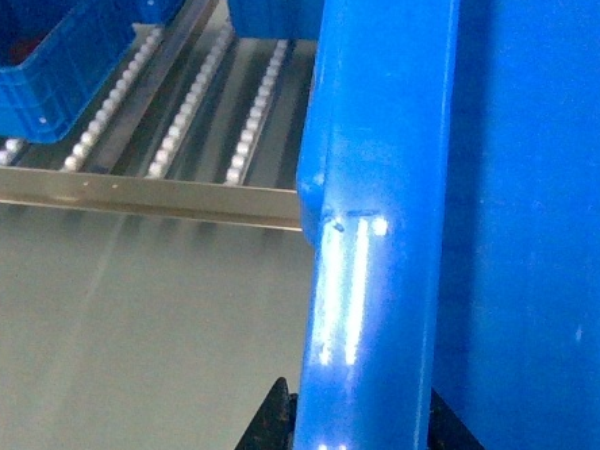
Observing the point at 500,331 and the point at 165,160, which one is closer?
the point at 500,331

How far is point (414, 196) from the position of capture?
0.072m

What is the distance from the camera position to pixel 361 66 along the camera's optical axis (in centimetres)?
7.8

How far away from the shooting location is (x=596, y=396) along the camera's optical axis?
0.194m

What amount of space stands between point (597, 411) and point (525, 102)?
0.418ft

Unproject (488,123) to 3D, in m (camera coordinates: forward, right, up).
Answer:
(0.233, 0.078, 0.042)

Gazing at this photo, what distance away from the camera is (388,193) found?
72 millimetres

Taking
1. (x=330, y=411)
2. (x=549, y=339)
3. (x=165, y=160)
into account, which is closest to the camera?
(x=330, y=411)

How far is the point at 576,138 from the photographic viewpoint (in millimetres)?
229

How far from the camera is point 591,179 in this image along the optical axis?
0.223 m

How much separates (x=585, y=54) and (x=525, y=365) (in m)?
0.139

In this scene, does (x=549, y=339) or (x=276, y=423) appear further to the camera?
(x=549, y=339)

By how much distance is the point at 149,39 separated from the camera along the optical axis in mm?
1277

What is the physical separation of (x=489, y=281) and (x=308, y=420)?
0.519 ft

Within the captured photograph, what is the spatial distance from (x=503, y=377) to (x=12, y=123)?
1051 mm

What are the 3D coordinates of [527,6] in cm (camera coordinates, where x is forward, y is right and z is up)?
(25.2, 10.1, 9.7)

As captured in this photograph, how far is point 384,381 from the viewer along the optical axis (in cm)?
6.9
